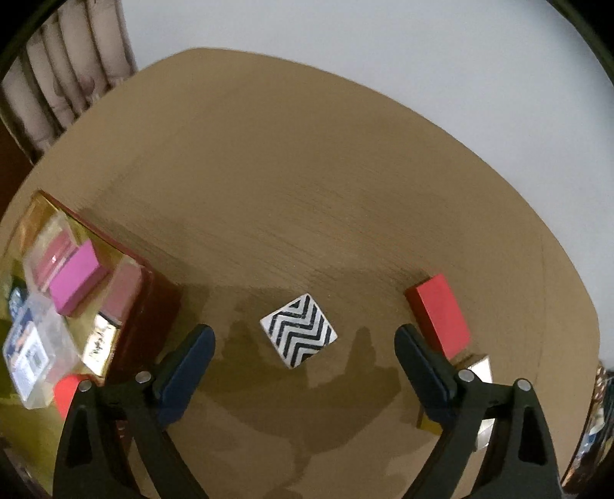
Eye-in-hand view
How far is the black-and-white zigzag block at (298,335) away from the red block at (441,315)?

About 3.9 inches apart.

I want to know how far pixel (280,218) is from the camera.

About 6.6 inches.

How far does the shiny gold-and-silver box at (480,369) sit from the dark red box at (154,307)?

8.7 inches

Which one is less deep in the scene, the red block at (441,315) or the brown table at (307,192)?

Closer: the red block

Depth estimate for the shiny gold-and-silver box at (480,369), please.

It's about 5.1 inches away.

